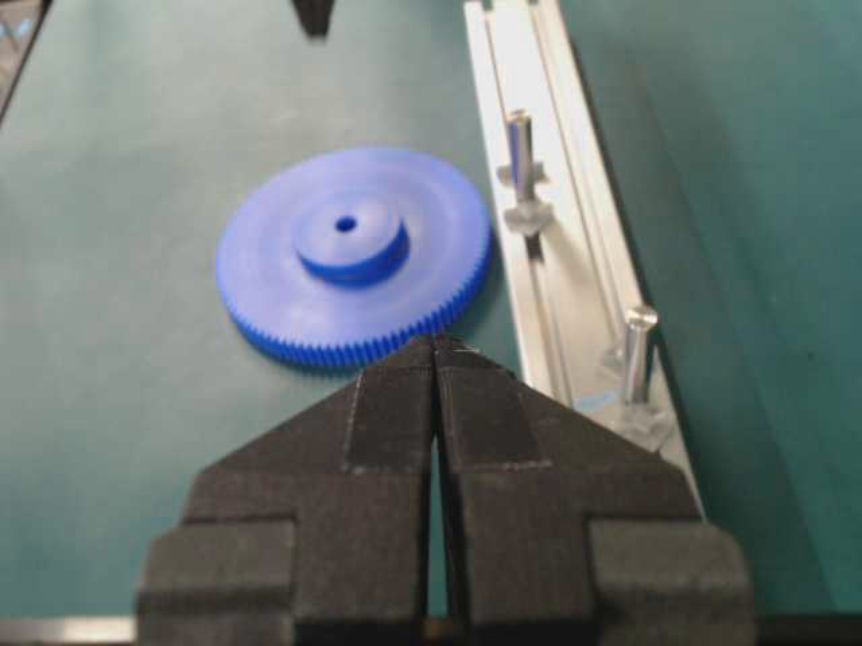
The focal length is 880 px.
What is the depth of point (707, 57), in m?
0.527
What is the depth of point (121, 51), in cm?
63.4
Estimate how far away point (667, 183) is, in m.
0.467
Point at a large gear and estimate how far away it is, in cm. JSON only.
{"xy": [357, 252], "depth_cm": 43.5}
